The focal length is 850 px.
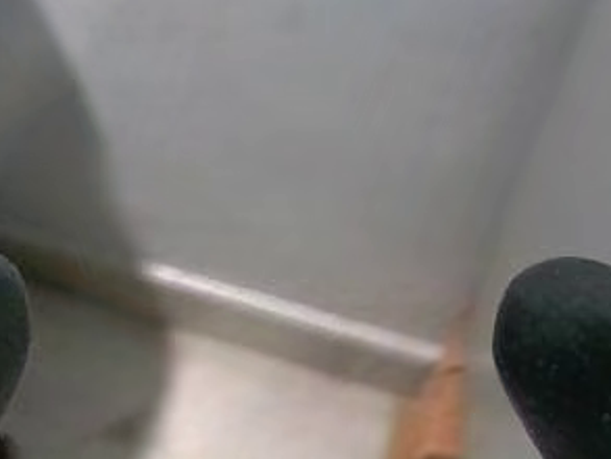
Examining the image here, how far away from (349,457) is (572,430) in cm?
85.5

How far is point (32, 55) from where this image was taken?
2.618 ft

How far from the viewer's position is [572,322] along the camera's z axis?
0.295 ft

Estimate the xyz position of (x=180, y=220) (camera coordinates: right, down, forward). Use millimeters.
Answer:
(-132, -9, 889)

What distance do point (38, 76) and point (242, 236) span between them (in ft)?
0.86

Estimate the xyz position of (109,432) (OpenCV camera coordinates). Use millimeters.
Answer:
(-209, 217, 887)

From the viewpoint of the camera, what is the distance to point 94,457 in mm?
867

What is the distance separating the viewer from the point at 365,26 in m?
0.72

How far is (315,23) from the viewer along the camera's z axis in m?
0.73

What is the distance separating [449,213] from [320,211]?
4.87 inches

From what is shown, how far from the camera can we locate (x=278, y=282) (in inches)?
36.13

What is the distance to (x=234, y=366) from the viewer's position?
968 mm

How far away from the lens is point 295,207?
852 mm

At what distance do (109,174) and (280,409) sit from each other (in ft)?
1.04

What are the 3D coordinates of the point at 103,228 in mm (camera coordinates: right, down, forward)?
(-223, 0, 921)

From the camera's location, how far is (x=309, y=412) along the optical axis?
37.14 inches
